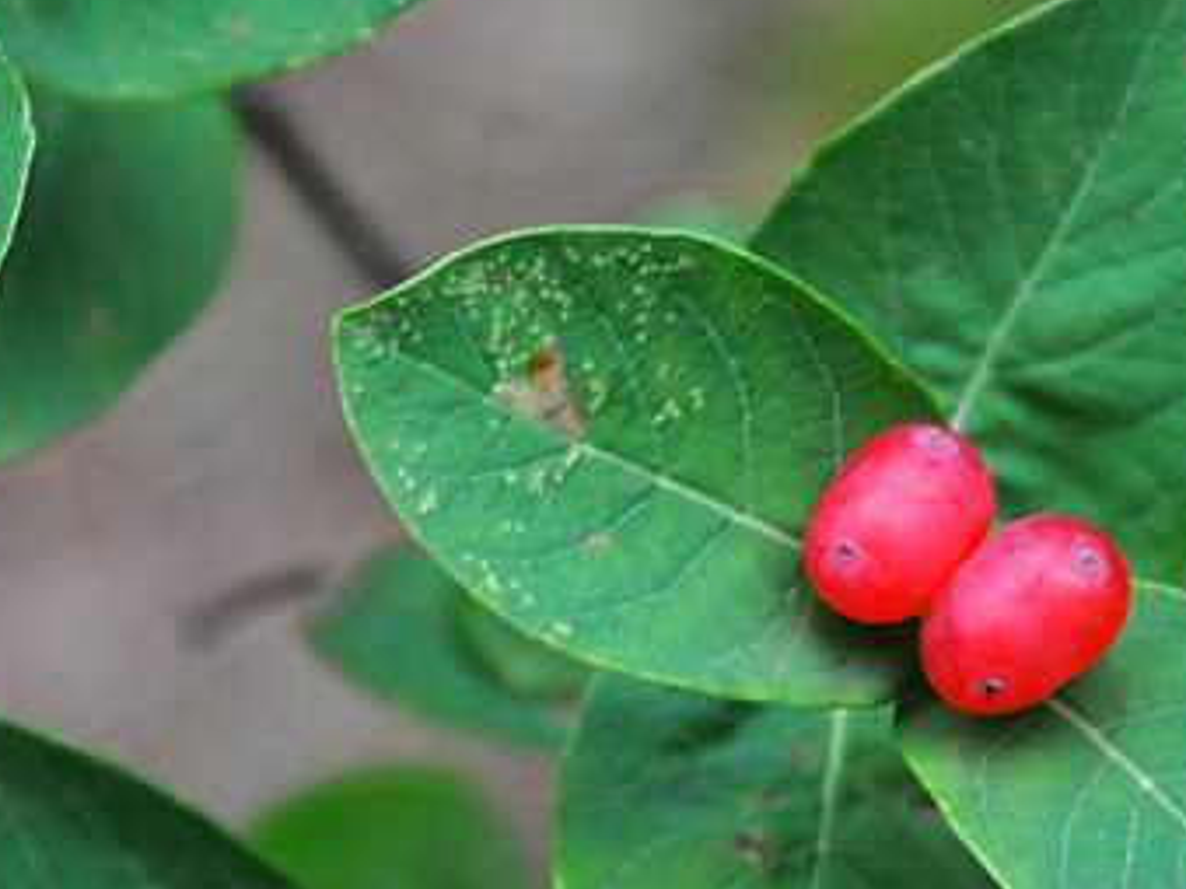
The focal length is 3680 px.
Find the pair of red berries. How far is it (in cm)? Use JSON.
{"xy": [963, 572], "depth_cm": 15.8}
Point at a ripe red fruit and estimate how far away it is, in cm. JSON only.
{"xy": [1026, 614], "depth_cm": 15.7}
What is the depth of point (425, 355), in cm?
15.7
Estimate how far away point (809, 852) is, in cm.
17.1
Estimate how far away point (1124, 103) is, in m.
0.172
